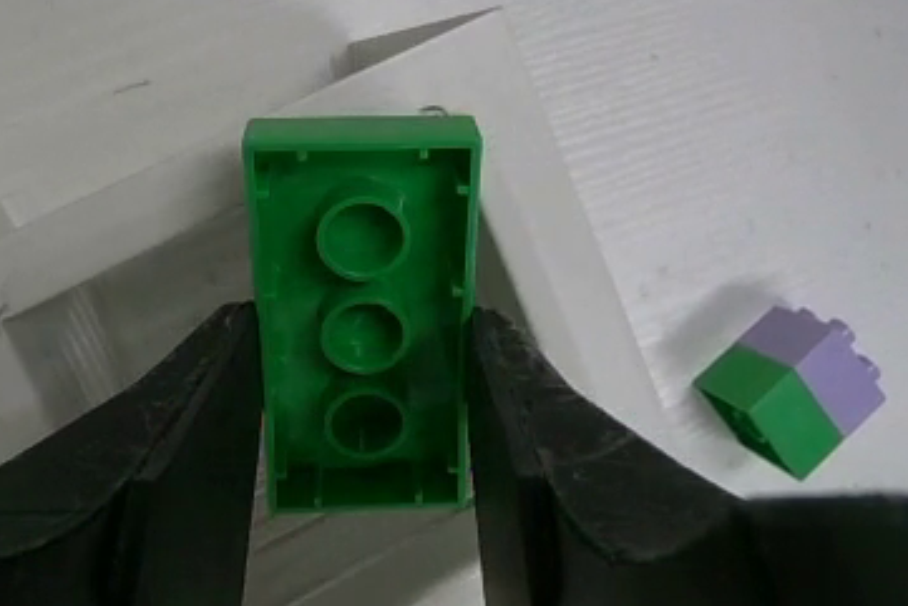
When the wrist drifts left in the image from above the green lego at (363, 204), is it going toward or away from the green brick at (755, 393)?
a) away from
b) toward

a

Which way does the green brick at (755, 393) slide in the picture if it's pulled away from the green lego at (363, 204), right or left?
a) left
b) right

b

Moving at the same steady speed straight from the camera, which could the gripper reach last, the green lego at (363, 204) or the green brick at (755, 393)?
a) the green brick
b) the green lego

a

Suppose a cable pulls the green brick at (755, 393) and the green lego at (363, 204) toward the lens at the same speed. Does the green brick at (755, 393) arrive first?
a) yes
b) no

b

